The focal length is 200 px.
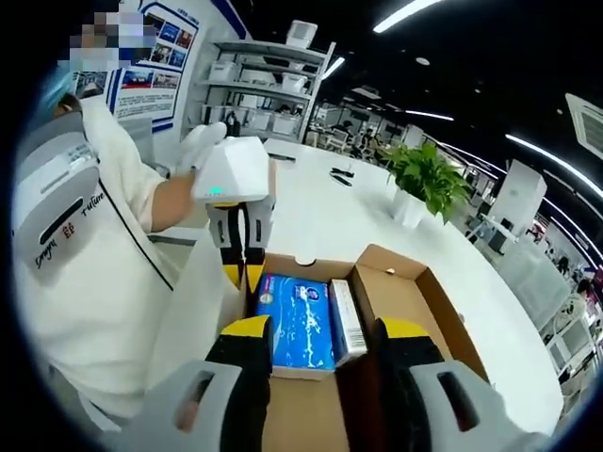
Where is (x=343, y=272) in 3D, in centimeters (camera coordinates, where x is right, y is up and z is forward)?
(3.9, -6.6, 29.7)

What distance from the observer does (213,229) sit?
0.710ft

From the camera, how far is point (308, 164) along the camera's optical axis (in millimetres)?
1081

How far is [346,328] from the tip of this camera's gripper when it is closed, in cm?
11.7

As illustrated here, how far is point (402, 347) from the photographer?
0.07 metres

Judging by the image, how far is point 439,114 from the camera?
3692mm

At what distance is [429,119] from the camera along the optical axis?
168.61 inches

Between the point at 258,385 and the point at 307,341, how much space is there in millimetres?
163

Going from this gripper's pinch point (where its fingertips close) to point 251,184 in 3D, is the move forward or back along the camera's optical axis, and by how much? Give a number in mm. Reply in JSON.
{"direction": "forward", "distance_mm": 29}

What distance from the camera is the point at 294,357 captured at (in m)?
0.18

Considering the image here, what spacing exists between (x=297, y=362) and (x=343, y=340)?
0.06 meters

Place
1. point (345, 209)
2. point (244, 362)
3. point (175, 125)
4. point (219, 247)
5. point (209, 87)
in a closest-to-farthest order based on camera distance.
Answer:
point (244, 362), point (219, 247), point (345, 209), point (175, 125), point (209, 87)

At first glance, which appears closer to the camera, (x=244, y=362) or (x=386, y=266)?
(x=244, y=362)

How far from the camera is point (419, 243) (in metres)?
0.65

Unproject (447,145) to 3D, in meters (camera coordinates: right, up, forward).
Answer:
(3.586, 2.331, 4.300)

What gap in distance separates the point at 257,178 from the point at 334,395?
0.27 meters

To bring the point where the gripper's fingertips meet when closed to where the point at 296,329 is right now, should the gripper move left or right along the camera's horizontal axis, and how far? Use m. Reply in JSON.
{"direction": "left", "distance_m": 0.036}

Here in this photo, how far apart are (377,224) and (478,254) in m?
0.66

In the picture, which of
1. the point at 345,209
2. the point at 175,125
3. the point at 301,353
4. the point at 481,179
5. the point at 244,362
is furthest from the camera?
the point at 481,179

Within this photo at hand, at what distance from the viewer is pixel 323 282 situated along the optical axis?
297mm

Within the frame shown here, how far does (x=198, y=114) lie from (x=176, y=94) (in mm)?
681

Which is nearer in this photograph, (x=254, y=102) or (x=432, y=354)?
(x=432, y=354)

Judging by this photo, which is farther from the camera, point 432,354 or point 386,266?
point 386,266

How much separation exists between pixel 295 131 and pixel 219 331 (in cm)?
246.4

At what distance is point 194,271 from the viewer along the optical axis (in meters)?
0.29

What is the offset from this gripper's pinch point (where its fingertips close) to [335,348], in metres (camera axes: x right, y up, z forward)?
(0.012, -0.095, 0.089)

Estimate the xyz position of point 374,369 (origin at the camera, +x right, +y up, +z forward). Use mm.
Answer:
(64, -158, 177)
